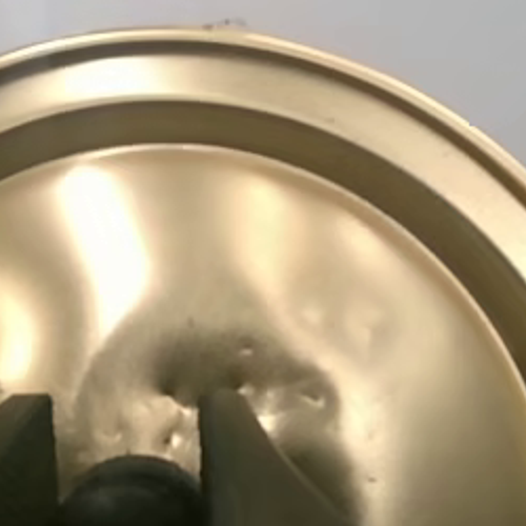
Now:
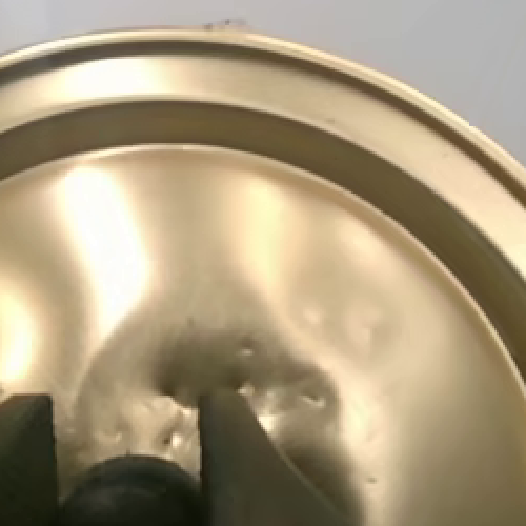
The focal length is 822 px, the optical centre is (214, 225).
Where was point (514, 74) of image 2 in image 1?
[516, 73]
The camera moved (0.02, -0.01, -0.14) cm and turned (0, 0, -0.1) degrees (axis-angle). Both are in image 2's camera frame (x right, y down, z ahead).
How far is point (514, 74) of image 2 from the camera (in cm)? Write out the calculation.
Same point in image 1: (516, 73)
Lens distortion: small
Without the rotation = (516, 73) rotated by (0, 0, 0.1) degrees = (516, 74)
Shift in x = 516 - 514 = 2 px, too small to triangulate
Depth by eye: about 33.3 cm
